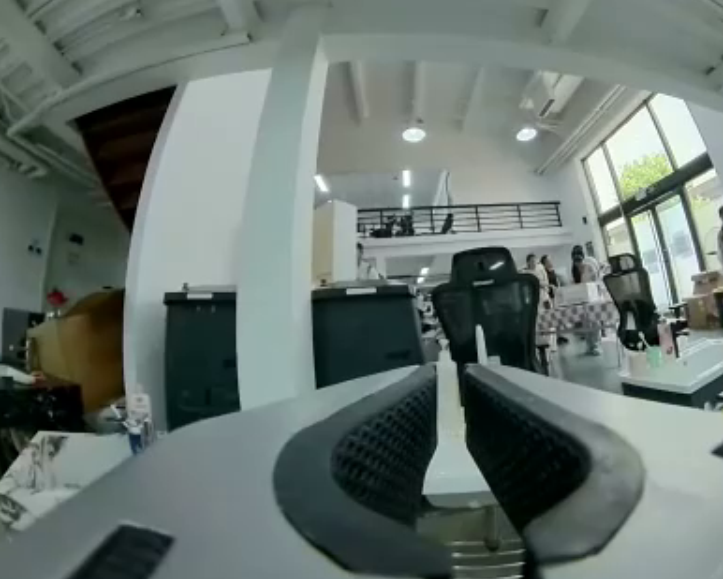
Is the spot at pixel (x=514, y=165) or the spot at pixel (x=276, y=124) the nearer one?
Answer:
spot at pixel (x=276, y=124)
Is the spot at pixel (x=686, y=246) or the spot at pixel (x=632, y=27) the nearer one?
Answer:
spot at pixel (x=632, y=27)
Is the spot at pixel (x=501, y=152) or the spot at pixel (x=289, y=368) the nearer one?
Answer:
spot at pixel (x=289, y=368)
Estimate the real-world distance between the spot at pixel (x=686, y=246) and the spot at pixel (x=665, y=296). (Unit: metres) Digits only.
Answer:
1.09
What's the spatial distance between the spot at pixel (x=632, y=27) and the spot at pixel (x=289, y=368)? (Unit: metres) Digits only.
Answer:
2.92
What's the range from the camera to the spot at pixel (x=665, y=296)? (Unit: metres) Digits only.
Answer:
3.43
